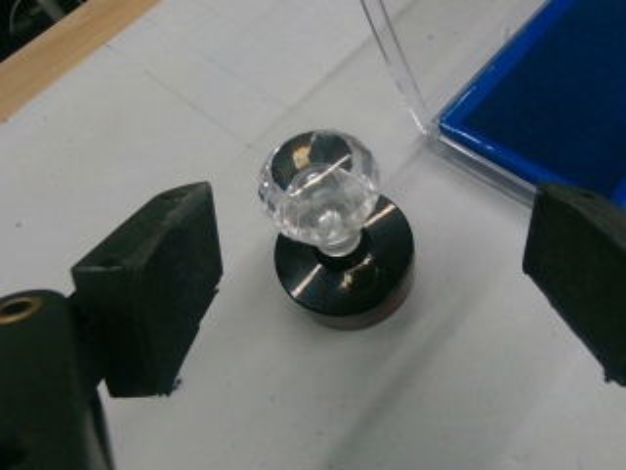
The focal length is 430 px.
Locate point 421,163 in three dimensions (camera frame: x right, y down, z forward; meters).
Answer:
(0.051, -0.033, 0.194)

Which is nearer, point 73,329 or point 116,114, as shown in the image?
point 73,329

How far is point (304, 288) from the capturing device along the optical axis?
156 mm

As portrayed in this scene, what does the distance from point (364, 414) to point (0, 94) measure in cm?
34.6

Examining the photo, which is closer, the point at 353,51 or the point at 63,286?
the point at 63,286

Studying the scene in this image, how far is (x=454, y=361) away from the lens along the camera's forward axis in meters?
0.153

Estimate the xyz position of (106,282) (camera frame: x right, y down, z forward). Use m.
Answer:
(-0.033, 0.008, 0.072)

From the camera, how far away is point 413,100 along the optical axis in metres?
0.200

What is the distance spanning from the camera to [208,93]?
252mm

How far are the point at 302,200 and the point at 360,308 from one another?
53mm

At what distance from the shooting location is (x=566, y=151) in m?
0.162

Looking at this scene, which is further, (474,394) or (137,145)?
(137,145)

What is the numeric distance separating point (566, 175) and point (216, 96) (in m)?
0.188

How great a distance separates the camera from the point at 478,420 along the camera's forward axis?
0.142 meters

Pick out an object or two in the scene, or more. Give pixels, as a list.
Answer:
- stamp (335, 243)

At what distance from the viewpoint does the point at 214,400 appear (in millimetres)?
169

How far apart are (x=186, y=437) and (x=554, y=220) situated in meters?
0.150

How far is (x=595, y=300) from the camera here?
8.0cm
